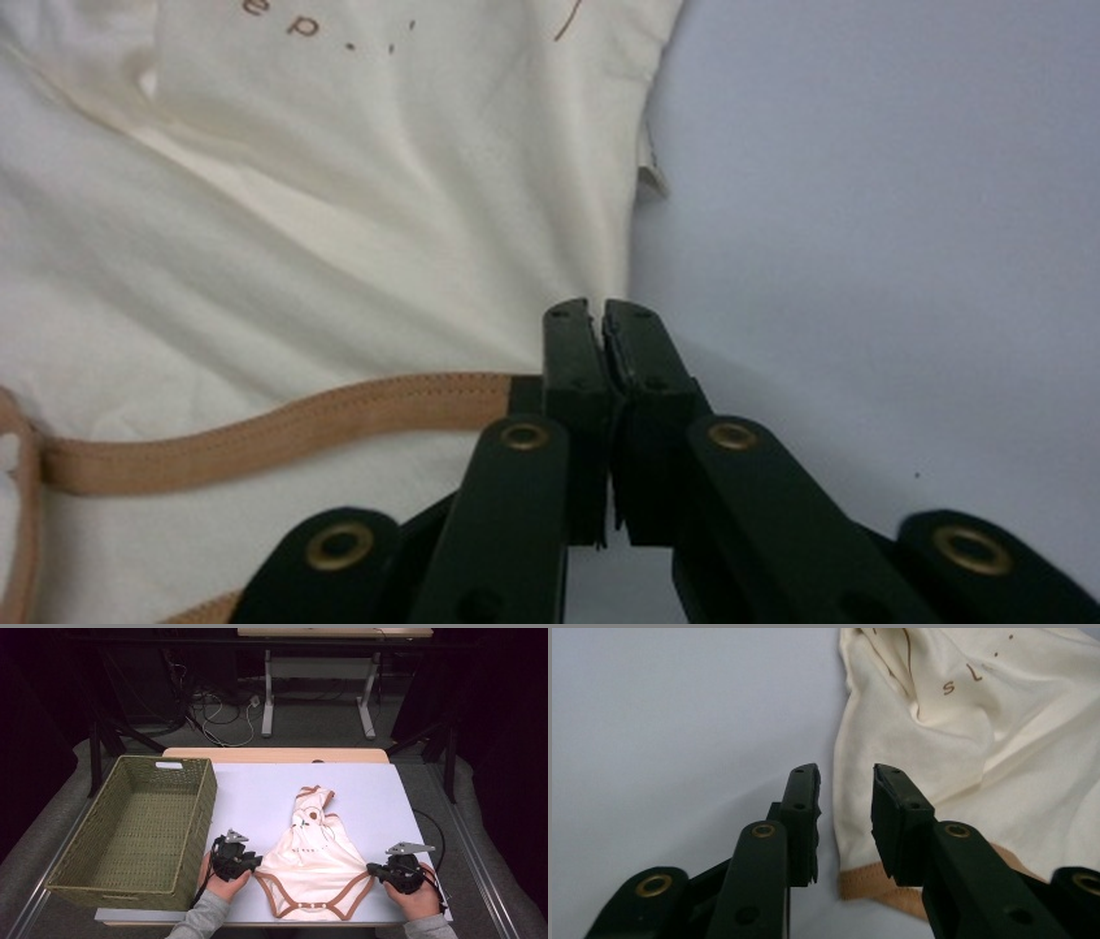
The direct distance between point <1057, 147> and the bodysuit located at <322, 260> works out to 7.5 inches.
Point <795, 100> has a depth from the camera of 6.3 inches.
The distance from point <248, 90> to point <517, 329> is 4.7 inches.
The actual distance between point <733, 317> and point <795, 100> is close to 2.8 inches.
